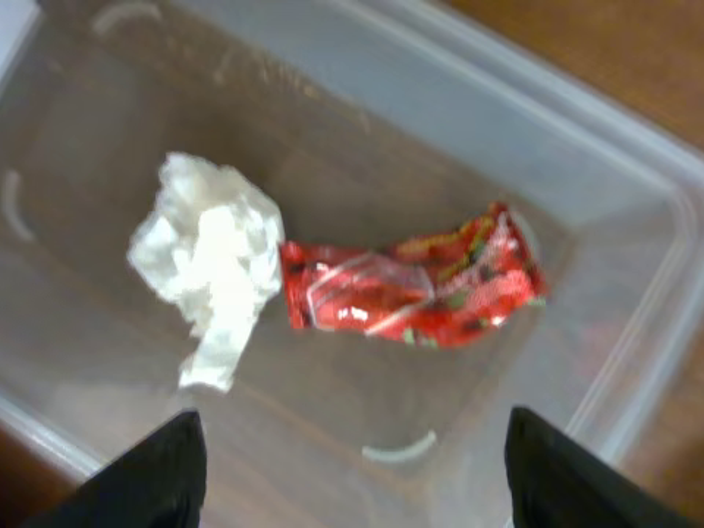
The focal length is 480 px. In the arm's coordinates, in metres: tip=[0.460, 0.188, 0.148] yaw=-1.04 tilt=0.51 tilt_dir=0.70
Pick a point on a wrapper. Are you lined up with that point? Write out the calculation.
Wrapper: at (431, 291)
Where the gripper would land: (382, 343)
Error right in the picture ≈ 0.023 m
Error up in the picture ≈ 0.027 m
Picture right, in the arm's axes = (cos(yaw), sin(yaw)) = (cos(-1.04), sin(-1.04)) = (0.506, -0.862)
Picture up, in the arm's axes = (-sin(yaw), cos(yaw)) = (0.862, 0.506)
Move = error right * picture right + error up * picture up = 0.023 * (0.506, -0.862) + 0.027 * (0.862, 0.506) = (0.035, -0.006) m
Goal = tip + move = (0.460, 0.188) + (0.035, -0.006) = (0.495, 0.182) m
Distance to move = sqrt(0.035^2 + (-0.006)^2) = 0.036 m
Lined up (within 0.02 m)? 0.036 >= 0.02, so no
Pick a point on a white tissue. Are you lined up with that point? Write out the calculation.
White tissue: at (203, 255)
Where the gripper would land: (382, 343)
Error right in the picture ≈ -0.077 m
Error up in the picture ≈ 0.041 m
Picture right, in the arm's axes = (cos(yaw), sin(yaw)) = (cos(-1.04), sin(-1.04)) = (0.506, -0.862)
Picture up, in the arm's axes = (-sin(yaw), cos(yaw)) = (0.862, 0.506)
Move = error right * picture right + error up * picture up = -0.077 * (0.506, -0.862) + 0.041 * (0.862, 0.506) = (-0.004, 0.087) m
Goal = tip + move = (0.460, 0.188) + (-0.004, 0.087) = (0.456, 0.275) m
Distance to move = sqrt((-0.004)^2 + 0.087^2) = 0.087 m
Lined up (within 0.02 m)? 0.087 >= 0.02, so no
